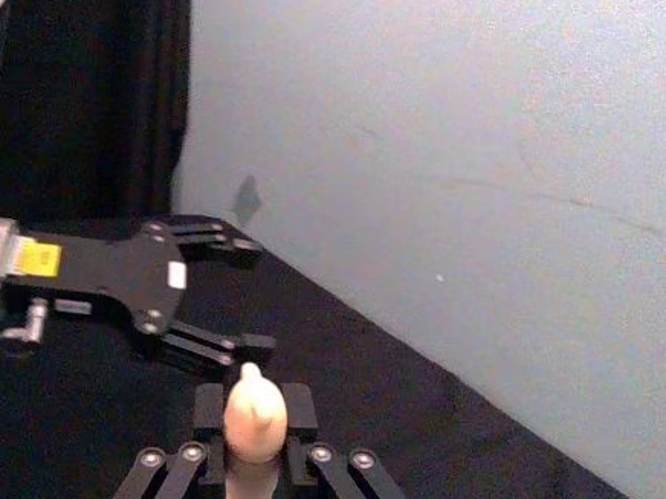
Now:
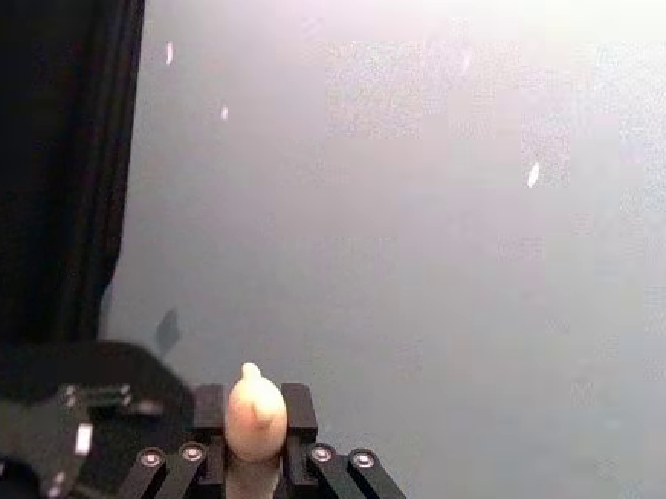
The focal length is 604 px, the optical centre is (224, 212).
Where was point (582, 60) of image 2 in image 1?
out of view
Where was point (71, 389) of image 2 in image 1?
[157, 226]
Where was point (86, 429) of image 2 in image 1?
[178, 267]
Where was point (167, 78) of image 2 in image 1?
out of view
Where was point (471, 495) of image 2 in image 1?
[627, 332]
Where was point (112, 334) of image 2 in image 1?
[186, 207]
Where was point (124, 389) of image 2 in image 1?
[216, 227]
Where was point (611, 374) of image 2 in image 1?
out of view
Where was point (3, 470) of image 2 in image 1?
[91, 308]
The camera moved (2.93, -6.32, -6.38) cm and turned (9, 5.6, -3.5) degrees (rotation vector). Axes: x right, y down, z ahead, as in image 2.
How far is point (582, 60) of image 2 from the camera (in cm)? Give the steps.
Same point in image 1: out of view, so can't triangulate
Depth by eye: about 41.9 cm
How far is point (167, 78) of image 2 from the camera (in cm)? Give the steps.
Same point in image 1: out of view, so can't triangulate
Depth by eye: about 92.9 cm
